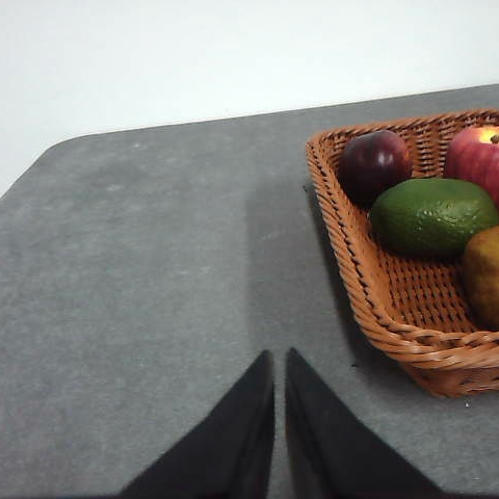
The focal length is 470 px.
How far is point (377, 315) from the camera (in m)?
0.22
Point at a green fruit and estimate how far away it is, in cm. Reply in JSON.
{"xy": [425, 217], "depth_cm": 30.7}
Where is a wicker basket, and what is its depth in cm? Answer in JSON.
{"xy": [410, 307], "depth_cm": 29.5}
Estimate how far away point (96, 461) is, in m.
0.24
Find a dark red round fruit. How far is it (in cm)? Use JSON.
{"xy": [374, 161], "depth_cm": 37.6}
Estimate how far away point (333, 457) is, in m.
0.07
